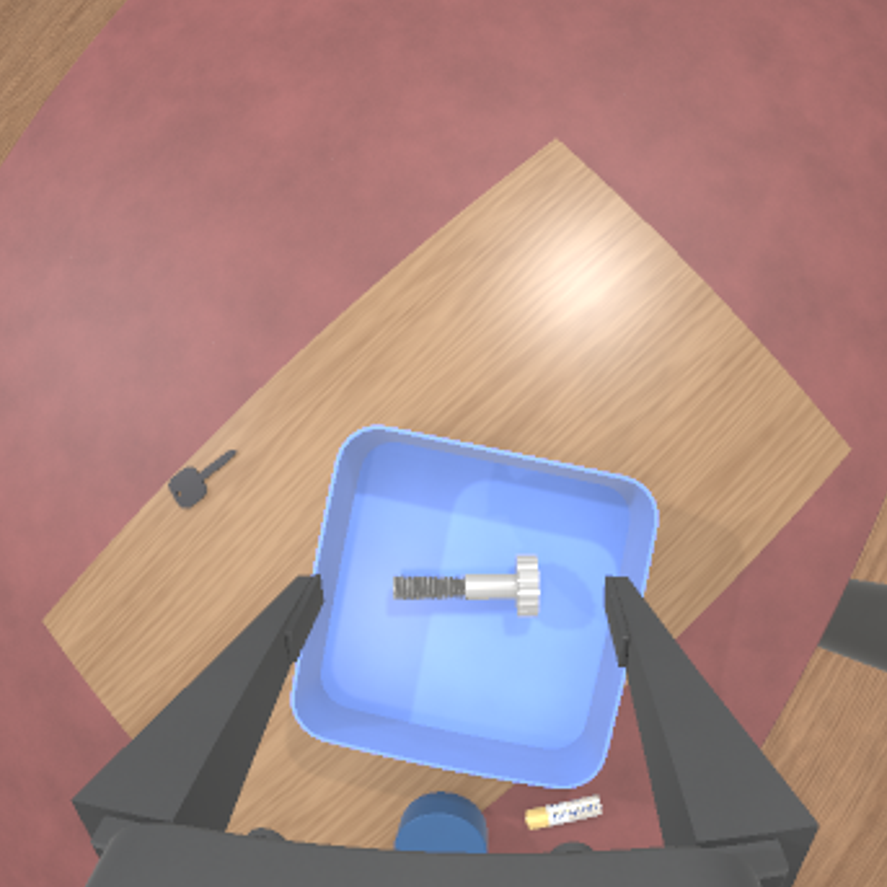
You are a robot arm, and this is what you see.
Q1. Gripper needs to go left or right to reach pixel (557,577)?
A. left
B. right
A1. B

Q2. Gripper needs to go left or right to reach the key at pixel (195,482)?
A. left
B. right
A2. A

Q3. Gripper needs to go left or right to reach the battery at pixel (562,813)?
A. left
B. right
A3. B

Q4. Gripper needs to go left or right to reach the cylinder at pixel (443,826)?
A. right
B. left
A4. B

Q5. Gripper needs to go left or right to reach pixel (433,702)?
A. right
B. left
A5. B

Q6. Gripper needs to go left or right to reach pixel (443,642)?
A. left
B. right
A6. A

